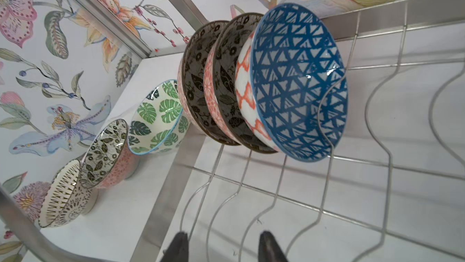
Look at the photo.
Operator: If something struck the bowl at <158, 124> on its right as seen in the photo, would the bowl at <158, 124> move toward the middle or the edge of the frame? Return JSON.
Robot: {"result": "the edge"}
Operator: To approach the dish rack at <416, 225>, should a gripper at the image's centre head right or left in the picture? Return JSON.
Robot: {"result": "right"}
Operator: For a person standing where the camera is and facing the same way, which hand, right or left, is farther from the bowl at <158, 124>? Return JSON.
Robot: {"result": "right"}
